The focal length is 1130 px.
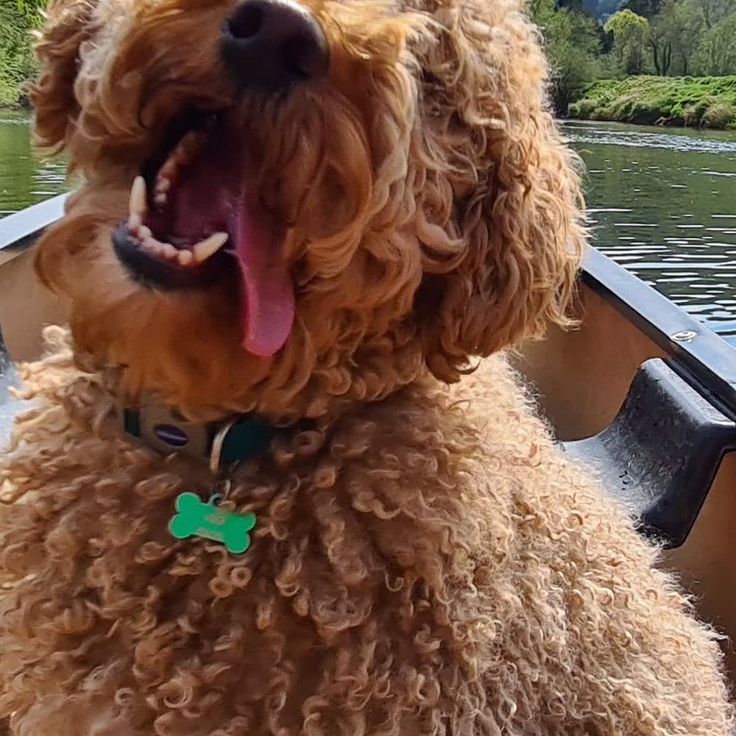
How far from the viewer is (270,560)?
173cm

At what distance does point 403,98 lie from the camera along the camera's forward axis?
1.58 metres

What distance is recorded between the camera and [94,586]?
1.76 m

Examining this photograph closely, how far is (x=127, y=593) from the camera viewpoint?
173 centimetres

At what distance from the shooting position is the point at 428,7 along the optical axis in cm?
179

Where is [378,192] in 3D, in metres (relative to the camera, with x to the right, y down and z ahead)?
(0.01, -0.25, 1.58)

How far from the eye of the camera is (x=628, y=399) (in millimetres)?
3688

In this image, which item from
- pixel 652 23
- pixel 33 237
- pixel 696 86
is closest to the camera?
pixel 33 237

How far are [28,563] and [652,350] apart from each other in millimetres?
2764

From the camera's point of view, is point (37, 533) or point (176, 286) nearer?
point (176, 286)

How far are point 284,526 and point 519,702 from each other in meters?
0.48

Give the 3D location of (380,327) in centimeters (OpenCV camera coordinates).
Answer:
(2, -6, 174)

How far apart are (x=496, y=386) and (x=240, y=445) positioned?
1.83 feet

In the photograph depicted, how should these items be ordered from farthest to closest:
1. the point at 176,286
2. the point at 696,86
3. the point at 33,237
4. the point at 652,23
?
1. the point at 652,23
2. the point at 696,86
3. the point at 33,237
4. the point at 176,286

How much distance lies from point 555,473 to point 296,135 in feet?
2.92

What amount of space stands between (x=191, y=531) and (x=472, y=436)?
19.7 inches

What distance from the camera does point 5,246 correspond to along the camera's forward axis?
4.33m

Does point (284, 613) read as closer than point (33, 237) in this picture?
Yes

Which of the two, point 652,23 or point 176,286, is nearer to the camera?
point 176,286

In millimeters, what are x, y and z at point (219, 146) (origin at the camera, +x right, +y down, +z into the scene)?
(-213, -318, 1601)

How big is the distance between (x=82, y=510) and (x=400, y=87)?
2.71 ft

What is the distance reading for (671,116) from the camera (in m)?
47.6

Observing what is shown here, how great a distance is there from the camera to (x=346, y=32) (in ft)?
4.99
